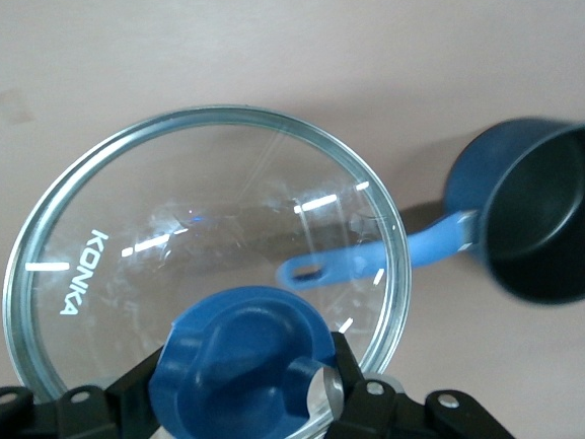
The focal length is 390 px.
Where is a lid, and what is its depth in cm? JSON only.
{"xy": [114, 292], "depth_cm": 19.9}
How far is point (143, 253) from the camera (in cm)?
22.1
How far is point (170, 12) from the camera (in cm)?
33.3
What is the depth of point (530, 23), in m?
0.361
